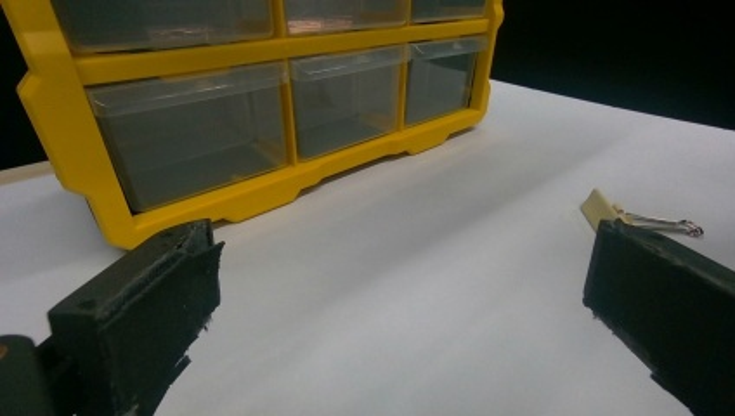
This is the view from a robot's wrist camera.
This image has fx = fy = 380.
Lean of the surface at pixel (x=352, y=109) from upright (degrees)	1°
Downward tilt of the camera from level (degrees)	33°
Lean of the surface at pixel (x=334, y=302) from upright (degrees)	90°
